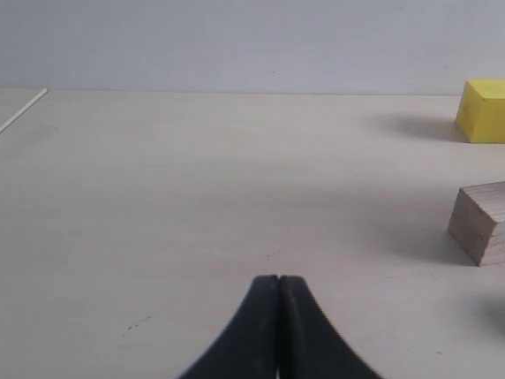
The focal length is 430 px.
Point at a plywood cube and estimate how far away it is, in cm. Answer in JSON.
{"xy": [496, 223], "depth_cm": 34.0}
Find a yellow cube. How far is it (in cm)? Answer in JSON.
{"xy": [494, 109], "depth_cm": 51.0}
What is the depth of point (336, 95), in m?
0.66
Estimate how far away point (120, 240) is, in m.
0.39
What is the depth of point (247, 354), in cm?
7.8
